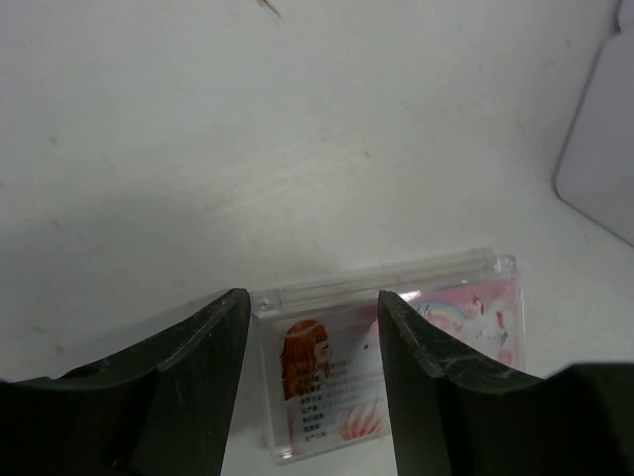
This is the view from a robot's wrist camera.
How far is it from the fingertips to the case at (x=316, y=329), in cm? The straight-line distance between the gripper tips and the case at (x=316, y=329) is 1.2 cm.
